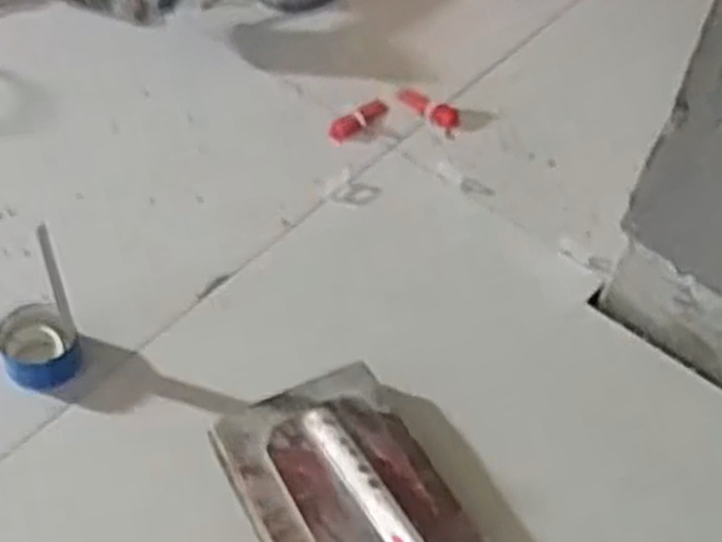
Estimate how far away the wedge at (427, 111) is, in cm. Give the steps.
Endpoints: (400, 89), (458, 128)
Real size ≈ 8.1 cm
Size in the image = √((458 − 400)² + (128 − 89)²) = 70 px
Focal length ≈ 970 px
Distance from the camera = focal length × real size / size in the image = 970 × 8.1 / 70 = 112.2 cm
